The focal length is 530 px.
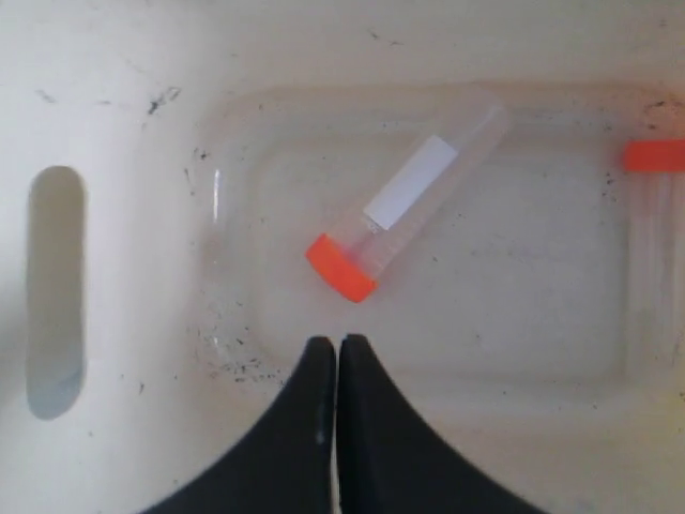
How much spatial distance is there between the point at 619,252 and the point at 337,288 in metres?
0.13

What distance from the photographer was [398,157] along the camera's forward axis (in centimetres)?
24.5

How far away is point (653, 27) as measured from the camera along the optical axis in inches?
6.21

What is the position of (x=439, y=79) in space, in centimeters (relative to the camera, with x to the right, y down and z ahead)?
(4.1, -6.5, 22.1)

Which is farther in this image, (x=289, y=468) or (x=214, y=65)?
(x=214, y=65)

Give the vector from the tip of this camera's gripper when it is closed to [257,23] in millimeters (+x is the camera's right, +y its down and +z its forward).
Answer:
(-24, -95, 38)

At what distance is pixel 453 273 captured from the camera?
24.6 centimetres

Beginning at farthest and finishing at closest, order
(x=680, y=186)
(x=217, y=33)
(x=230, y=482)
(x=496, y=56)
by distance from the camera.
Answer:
(x=680, y=186) → (x=496, y=56) → (x=217, y=33) → (x=230, y=482)

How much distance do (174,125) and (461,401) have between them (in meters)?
0.18

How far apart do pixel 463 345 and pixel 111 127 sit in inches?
6.88

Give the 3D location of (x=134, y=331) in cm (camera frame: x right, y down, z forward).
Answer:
(-7.9, 3.7, 20.3)

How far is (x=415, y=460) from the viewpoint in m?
0.07

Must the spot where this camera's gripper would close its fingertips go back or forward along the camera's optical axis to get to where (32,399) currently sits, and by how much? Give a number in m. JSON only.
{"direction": "forward", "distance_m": 0.033}

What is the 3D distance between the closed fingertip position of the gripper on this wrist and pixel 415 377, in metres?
0.14

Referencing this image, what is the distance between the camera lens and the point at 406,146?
24.4 centimetres

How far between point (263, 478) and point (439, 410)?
20.1 centimetres

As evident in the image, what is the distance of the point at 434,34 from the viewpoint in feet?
0.55

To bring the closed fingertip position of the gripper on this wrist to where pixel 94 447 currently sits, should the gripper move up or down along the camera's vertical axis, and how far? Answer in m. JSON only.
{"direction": "down", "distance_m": 0.038}

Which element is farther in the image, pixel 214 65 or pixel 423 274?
pixel 423 274

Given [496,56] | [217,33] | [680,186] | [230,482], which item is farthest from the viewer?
[680,186]

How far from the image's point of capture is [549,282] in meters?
0.24

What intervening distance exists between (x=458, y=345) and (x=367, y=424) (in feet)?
0.58

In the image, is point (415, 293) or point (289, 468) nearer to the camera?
point (289, 468)

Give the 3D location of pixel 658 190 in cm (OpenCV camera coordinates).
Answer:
(13.7, -1.9, 22.9)

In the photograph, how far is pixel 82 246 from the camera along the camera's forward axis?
0.17 metres

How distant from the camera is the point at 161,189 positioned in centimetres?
21.7

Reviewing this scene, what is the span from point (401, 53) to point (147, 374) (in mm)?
156
